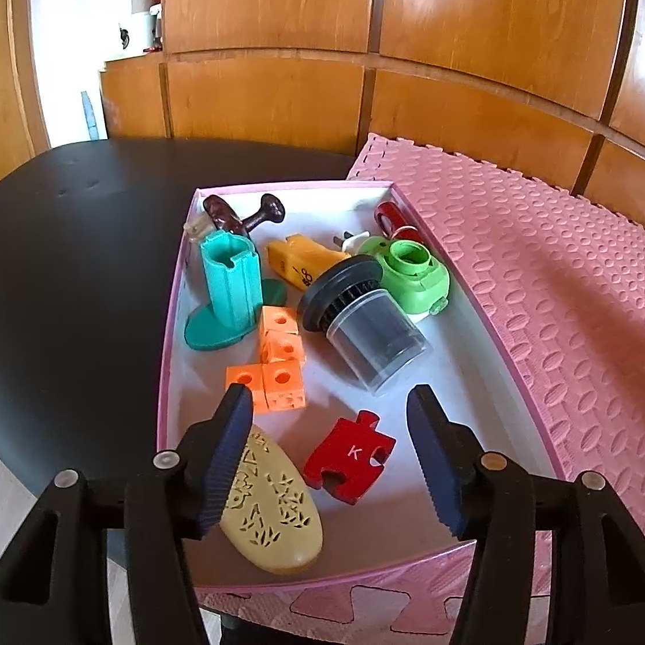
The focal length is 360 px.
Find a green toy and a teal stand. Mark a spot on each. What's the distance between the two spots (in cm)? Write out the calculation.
Green toy: pixel (415, 273), depth ≈ 22.2 cm
Teal stand: pixel (230, 293), depth ≈ 19.5 cm
Difference across the image ≈ 11.1 cm
Depth difference = 22.2 − 19.5 = 2.7 cm
Straight-line distance = √(difference across the image² + depth difference²) = √(11.1² + 2.7²) = 11.4 cm
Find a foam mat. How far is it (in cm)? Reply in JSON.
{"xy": [562, 287], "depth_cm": 29.5}
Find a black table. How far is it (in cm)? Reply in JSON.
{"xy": [43, 253], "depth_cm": 32.5}
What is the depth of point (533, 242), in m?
0.345
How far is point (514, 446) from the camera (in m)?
0.174
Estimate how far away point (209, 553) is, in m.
0.125
